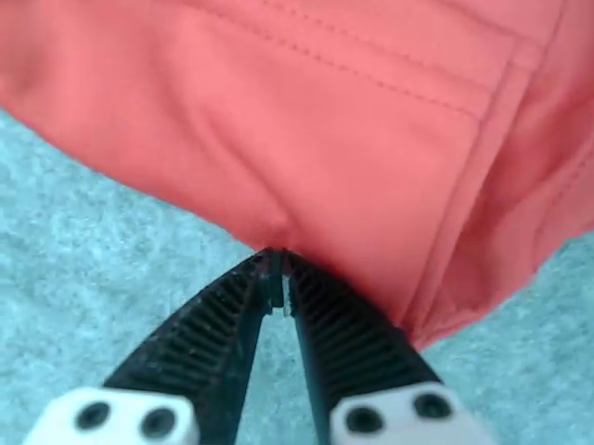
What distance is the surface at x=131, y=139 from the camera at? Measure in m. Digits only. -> 0.113
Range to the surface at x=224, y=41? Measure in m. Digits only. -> 0.102
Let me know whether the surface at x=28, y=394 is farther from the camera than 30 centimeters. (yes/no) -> no
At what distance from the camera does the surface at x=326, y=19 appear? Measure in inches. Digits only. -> 3.9
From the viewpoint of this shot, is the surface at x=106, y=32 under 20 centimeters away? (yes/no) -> yes
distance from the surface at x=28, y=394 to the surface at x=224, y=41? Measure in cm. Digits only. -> 14.4
